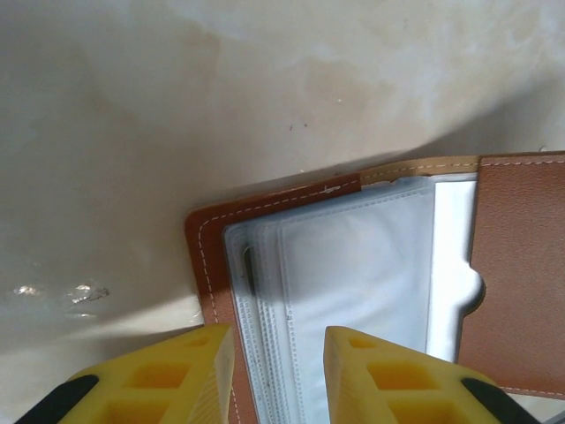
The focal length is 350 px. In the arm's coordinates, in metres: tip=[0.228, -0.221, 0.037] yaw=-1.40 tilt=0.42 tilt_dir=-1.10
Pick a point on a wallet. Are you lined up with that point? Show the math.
Wallet: pixel (433, 255)
Going straight down, the gripper lands at: (259, 310)
Offset right in the picture ~ 0.065 m
Offset up in the picture ~ 0.009 m
Picture right, in the arm's axes = (cos(yaw), sin(yaw)) = (cos(-1.40), sin(-1.40)) = (0.170, -0.985)
Picture up, in the arm's axes = (-sin(yaw), cos(yaw)) = (0.985, 0.170)
Move = offset right * picture right + offset up * picture up = 0.065 * (0.170, -0.985) + 0.009 * (0.985, 0.170) = (0.020, -0.062) m
Goal = tip + move = (0.228, -0.221) + (0.020, -0.062) = (0.248, -0.283) m
Distance to move = sqrt(0.020**2 + (-0.062)**2) = 0.065 m
Lined up (within 0.02 m)? 0.065 >= 0.02, so no
